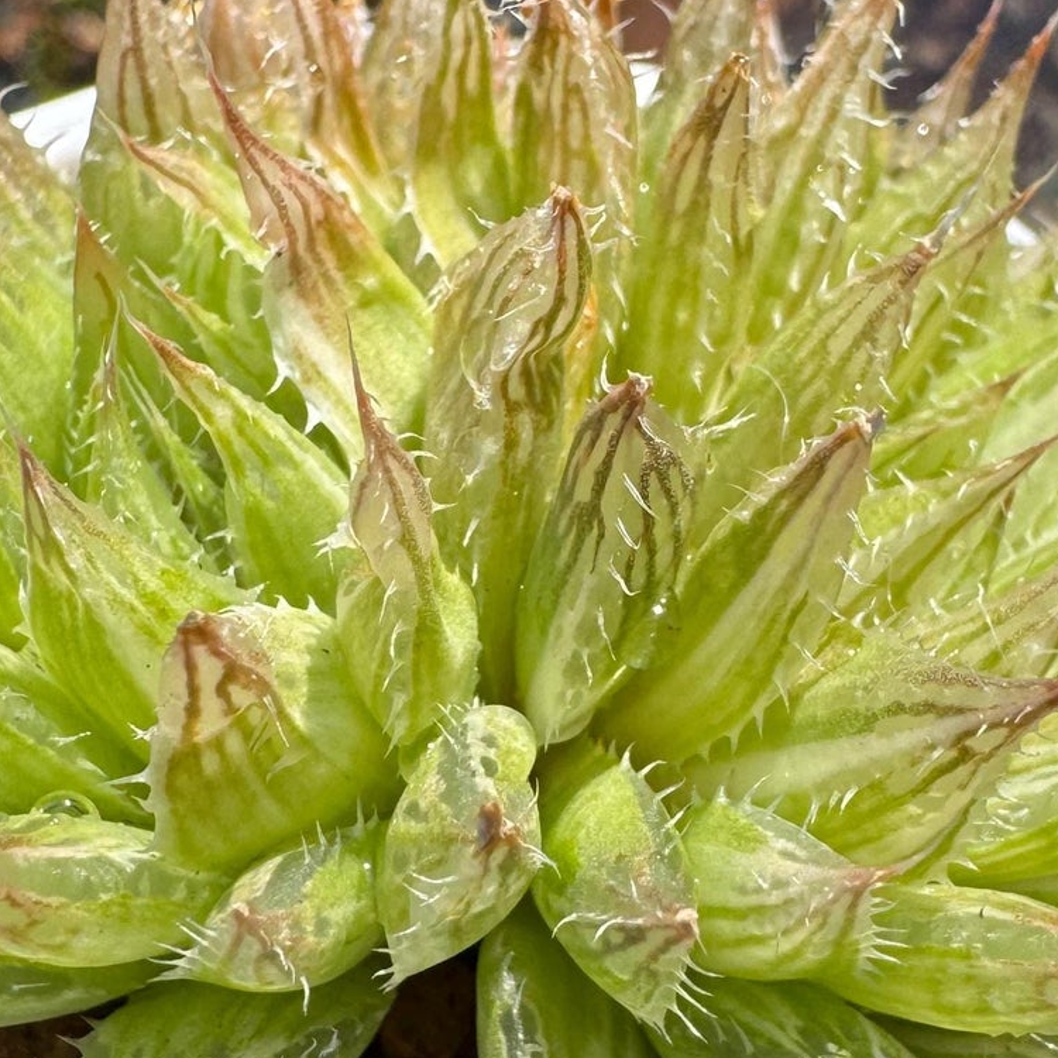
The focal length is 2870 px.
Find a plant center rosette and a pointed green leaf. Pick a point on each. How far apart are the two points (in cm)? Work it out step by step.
Plant center rosette: at (497, 594), depth: about 12.9 cm
Pointed green leaf: at (508, 406), depth: about 12.5 cm
Offset in the image plane: about 0.8 cm
Depth offset = 12.9 - 12.5 = 0.4 cm
Distance = sqrt(offset in the image plane^2 + depth offset^2) = sqrt(0.8^2 + 0.4^2) = 0.9 cm
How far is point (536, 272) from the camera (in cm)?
12.2
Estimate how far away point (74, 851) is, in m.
0.122
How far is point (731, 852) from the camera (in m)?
0.124
